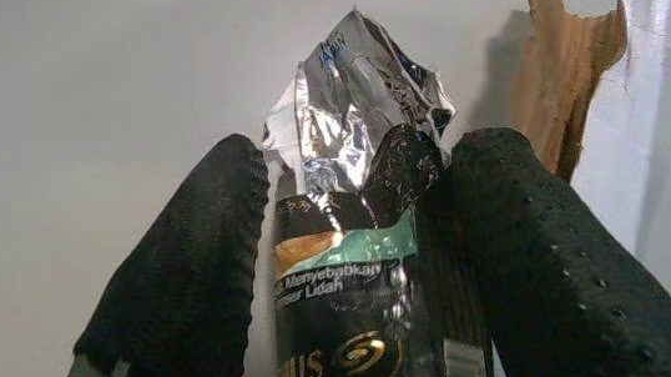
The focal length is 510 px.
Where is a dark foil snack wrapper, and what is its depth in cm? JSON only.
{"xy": [383, 333], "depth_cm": 8.4}
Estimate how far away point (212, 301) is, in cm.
6.8
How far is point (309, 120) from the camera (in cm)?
12.5
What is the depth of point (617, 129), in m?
0.14
